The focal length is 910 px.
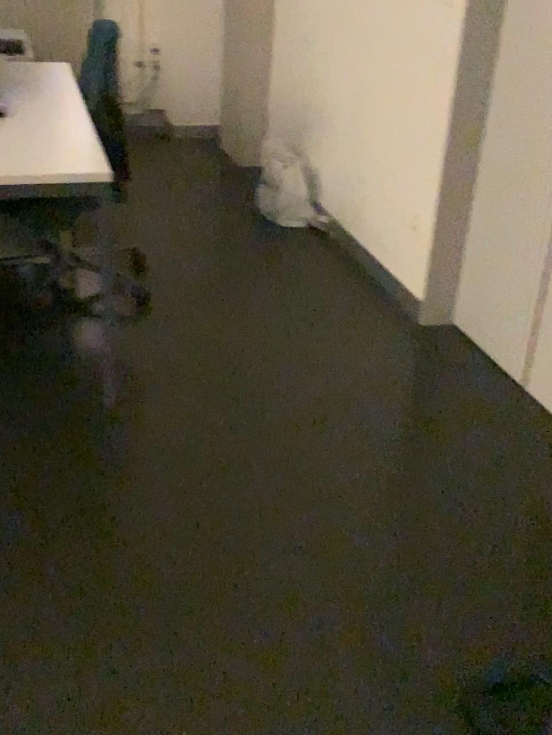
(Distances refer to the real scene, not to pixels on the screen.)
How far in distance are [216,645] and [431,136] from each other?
1956 mm

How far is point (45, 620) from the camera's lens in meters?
1.93

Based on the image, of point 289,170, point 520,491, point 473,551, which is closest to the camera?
point 473,551

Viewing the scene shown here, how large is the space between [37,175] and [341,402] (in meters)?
1.12

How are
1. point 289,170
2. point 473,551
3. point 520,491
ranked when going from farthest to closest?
point 289,170, point 520,491, point 473,551

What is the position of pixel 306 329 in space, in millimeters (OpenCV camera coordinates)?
(109, -137, 3243)

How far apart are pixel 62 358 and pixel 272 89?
91.7 inches

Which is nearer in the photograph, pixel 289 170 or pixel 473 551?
pixel 473 551

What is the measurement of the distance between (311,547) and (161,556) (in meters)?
0.36

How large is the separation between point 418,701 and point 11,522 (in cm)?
103

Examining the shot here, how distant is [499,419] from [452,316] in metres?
0.61

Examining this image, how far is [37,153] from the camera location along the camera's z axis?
8.24ft

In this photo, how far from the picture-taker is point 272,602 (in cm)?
202

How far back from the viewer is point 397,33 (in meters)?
3.28

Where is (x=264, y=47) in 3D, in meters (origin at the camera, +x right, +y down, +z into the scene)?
(-0.06, -1.68, 4.69)

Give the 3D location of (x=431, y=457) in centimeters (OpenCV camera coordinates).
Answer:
(43, 25, 257)

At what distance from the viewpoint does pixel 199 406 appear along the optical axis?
273 cm

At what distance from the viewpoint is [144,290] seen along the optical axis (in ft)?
11.3

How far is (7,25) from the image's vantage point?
4545mm

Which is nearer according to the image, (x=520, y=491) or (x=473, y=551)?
(x=473, y=551)

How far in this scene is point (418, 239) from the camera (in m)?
3.31

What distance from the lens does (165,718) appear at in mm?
1733
